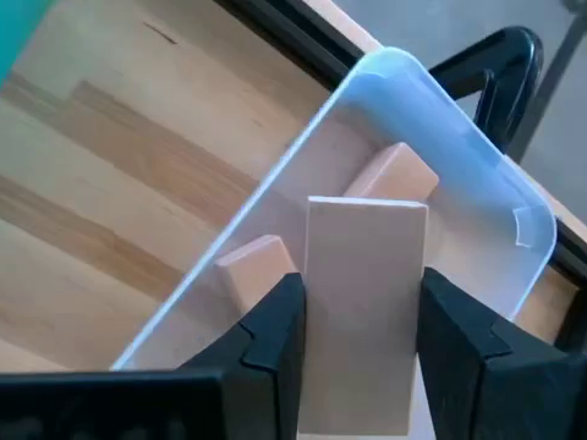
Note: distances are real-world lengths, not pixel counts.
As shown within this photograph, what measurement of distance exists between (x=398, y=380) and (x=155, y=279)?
136mm

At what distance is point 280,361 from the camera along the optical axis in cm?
6.4

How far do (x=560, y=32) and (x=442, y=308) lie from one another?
1777mm

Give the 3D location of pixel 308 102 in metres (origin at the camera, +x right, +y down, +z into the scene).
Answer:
(0.009, -0.064, 0.216)

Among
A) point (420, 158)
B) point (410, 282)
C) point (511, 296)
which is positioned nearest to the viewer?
point (410, 282)

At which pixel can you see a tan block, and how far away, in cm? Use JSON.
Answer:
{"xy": [367, 311], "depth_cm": 9.4}

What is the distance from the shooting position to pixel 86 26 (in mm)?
187

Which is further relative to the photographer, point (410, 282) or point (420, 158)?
point (420, 158)

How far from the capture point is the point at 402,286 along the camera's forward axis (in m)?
0.10

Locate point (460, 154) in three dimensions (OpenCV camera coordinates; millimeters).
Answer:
(82, -32, 188)

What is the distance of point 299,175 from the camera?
0.701 ft

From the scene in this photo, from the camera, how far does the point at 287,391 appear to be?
0.07 m

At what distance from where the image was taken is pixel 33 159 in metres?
0.18

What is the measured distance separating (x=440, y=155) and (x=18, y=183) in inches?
7.83

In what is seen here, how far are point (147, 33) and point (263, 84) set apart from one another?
6.0cm

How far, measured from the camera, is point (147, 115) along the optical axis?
195mm

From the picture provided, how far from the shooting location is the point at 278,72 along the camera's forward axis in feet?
0.69

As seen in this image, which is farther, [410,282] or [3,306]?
[3,306]
